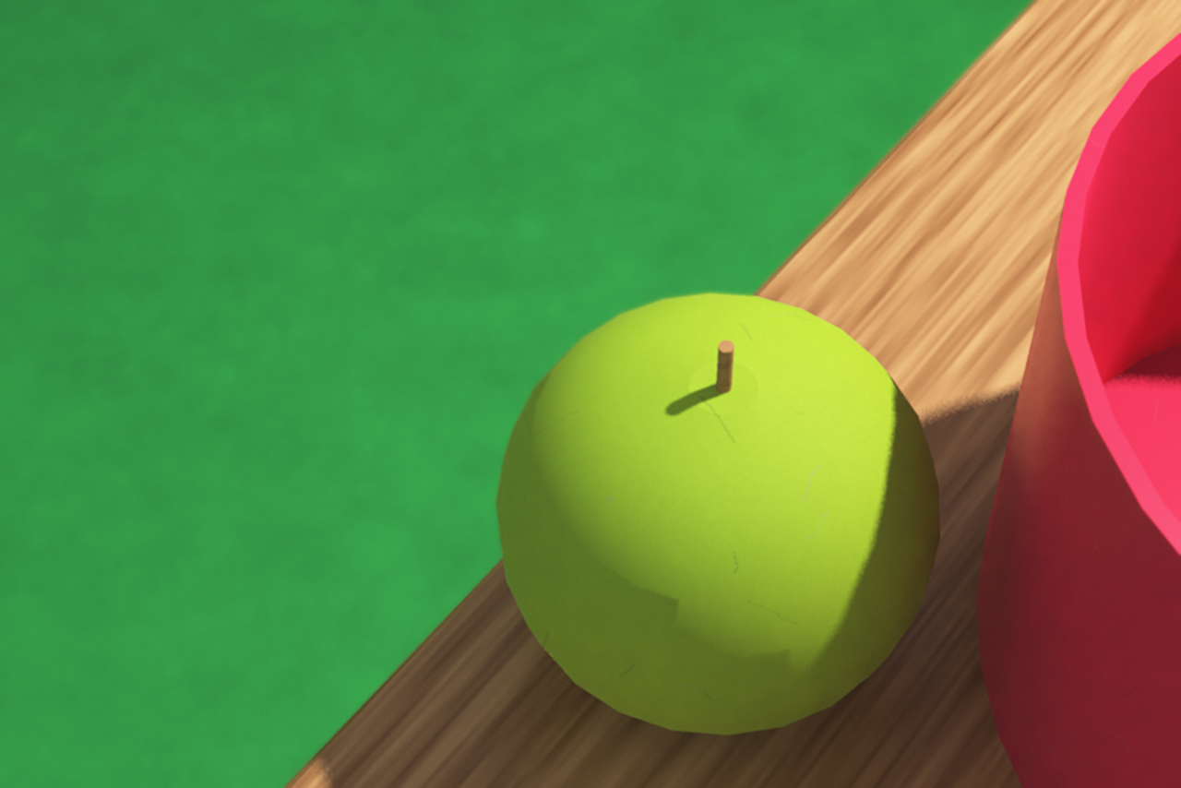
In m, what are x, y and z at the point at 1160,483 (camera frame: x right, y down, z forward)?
(0.112, 0.018, 0.340)

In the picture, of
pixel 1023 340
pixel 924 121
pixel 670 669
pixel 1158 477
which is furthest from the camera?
pixel 924 121

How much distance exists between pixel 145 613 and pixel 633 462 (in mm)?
945

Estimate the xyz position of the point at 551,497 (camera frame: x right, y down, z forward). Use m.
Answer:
(-0.006, 0.017, 0.276)

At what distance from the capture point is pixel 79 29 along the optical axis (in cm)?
151.9

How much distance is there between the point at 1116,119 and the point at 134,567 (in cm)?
99.8

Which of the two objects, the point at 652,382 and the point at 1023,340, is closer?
the point at 652,382

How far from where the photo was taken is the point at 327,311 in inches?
51.65

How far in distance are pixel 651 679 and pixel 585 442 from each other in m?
0.04

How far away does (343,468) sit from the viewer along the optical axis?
122.2cm

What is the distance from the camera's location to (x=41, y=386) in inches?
50.17

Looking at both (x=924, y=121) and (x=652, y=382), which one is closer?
(x=652, y=382)

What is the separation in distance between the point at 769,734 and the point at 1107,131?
0.398 feet

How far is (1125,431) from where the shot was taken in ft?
1.14

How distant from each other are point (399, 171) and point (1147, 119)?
1149 mm

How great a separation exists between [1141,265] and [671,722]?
128mm

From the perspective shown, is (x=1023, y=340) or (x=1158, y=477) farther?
(x=1023, y=340)

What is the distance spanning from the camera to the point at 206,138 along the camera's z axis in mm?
1430

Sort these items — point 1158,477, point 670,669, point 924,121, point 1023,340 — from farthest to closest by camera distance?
point 924,121 → point 1023,340 → point 1158,477 → point 670,669

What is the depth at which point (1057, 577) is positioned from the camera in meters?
0.26

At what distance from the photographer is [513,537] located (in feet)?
0.94

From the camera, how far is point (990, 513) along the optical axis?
1.120ft

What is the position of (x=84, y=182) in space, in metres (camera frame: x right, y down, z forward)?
(-0.410, -0.171, 1.403)
